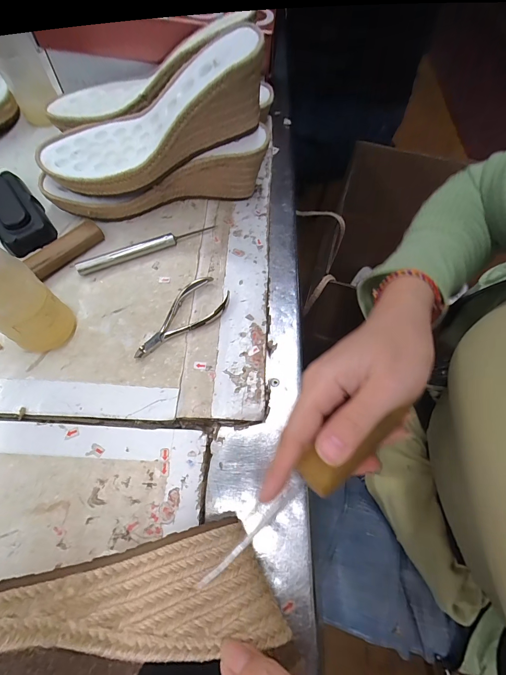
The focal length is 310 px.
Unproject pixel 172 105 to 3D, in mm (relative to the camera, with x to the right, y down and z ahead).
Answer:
(-74, -214, 285)

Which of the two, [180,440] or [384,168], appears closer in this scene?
[180,440]

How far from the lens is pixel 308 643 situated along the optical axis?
0.21 metres

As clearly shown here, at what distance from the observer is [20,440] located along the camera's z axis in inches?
9.60

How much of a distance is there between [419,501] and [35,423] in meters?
0.36

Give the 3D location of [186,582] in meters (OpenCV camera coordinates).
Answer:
(-0.038, 0.140, 0.177)

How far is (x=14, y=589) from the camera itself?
0.468ft

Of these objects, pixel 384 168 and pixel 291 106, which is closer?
pixel 291 106

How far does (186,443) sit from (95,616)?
11.4 cm

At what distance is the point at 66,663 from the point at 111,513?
94 mm

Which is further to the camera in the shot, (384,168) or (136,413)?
(384,168)

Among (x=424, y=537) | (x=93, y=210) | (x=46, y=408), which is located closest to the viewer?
(x=46, y=408)

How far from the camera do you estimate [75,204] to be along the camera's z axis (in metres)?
0.32

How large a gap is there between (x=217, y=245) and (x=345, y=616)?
0.40m

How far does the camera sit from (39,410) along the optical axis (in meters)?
0.26

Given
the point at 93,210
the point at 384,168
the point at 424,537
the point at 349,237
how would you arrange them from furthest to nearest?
the point at 349,237 > the point at 384,168 > the point at 93,210 > the point at 424,537

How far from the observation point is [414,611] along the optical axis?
304 millimetres

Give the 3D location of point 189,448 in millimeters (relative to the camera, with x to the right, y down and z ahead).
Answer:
(-51, 90, 250)

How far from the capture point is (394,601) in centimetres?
30.6

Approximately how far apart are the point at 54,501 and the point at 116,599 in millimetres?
98

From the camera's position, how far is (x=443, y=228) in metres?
0.25

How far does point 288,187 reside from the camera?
403 millimetres

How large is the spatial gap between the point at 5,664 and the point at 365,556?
0.30 meters
